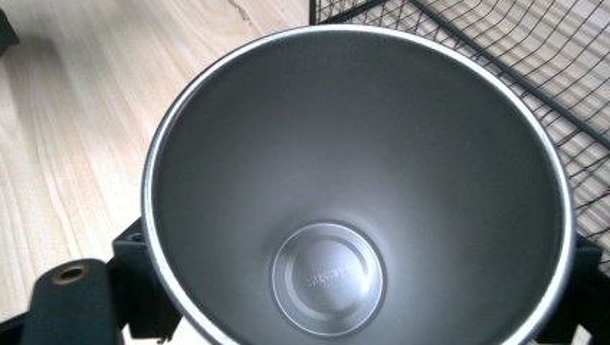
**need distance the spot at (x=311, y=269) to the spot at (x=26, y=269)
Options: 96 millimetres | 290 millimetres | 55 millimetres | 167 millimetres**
167 millimetres

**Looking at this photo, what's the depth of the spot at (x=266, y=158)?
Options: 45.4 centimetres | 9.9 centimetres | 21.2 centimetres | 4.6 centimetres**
9.9 centimetres

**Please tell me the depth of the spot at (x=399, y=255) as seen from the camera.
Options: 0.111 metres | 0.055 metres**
0.111 metres

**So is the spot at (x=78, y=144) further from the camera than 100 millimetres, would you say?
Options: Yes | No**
Yes

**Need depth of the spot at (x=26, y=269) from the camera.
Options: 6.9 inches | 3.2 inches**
6.9 inches

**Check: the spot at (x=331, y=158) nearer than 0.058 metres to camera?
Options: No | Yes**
No

